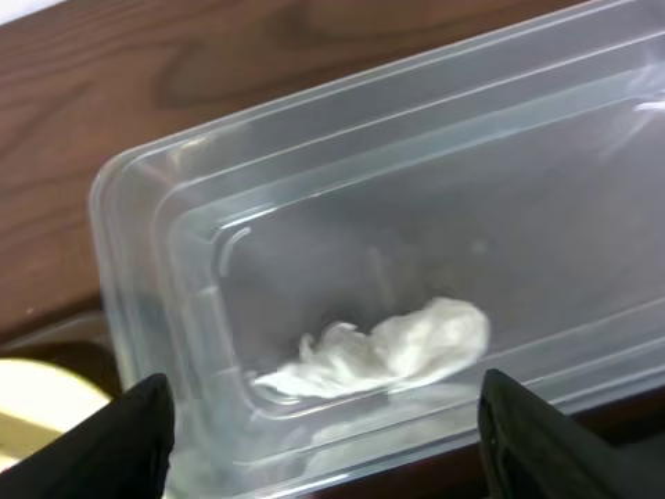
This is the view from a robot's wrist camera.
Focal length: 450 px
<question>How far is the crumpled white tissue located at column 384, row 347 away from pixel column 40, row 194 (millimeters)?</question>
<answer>approximately 229 millimeters</answer>
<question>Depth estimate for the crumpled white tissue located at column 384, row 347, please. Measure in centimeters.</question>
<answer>approximately 22.4 centimeters</answer>
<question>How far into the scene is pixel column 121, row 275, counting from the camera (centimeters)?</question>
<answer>approximately 16.3 centimeters</answer>
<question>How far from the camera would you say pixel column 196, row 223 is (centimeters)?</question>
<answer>approximately 26.2 centimeters</answer>
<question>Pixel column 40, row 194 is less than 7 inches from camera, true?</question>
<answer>no</answer>
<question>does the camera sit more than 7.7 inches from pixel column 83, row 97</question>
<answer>yes</answer>
